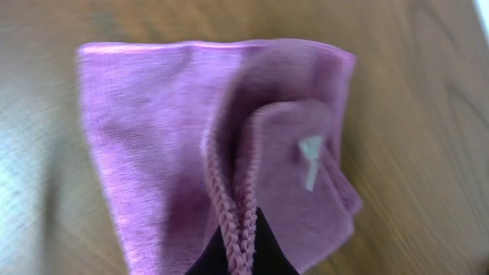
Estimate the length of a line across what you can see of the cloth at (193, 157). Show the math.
True span ~ 17.1 cm
Opposite edges: (93, 159), (339, 155)
Span in pixels = sqrt((339 - 93)**2 + (159 - 155)**2) = 246 px
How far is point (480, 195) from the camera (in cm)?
30.5
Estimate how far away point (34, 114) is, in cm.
11.8
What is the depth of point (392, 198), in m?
0.233
